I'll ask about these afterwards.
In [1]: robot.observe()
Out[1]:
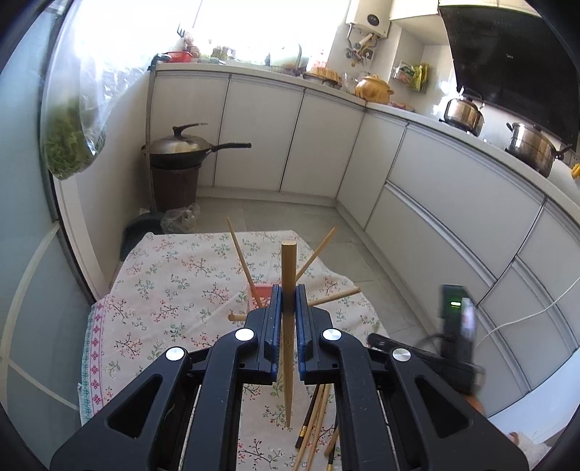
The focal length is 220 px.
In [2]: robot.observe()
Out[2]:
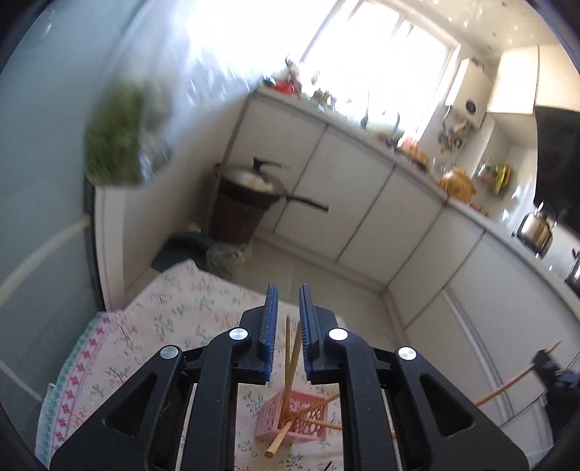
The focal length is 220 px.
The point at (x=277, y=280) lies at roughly 107.9 cm from the camera.
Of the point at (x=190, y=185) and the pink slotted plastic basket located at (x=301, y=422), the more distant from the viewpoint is the point at (x=190, y=185).
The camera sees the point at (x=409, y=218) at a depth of 114.7 cm.
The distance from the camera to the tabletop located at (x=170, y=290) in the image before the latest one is 41.7 cm.
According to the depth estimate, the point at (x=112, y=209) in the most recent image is 27.4 cm from the camera.
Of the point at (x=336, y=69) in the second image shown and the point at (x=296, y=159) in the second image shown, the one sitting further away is the point at (x=336, y=69) in the second image shown.
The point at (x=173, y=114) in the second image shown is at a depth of 14.6 cm.
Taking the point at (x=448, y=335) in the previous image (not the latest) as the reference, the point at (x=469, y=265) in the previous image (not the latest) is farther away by 44.0 cm.
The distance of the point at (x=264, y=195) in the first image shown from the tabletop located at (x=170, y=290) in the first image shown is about 103.6 cm.
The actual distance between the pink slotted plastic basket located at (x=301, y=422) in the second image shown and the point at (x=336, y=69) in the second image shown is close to 194.9 cm.
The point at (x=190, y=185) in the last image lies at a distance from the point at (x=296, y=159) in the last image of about 53.7 cm.
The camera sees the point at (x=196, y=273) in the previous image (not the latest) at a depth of 46.9 cm.
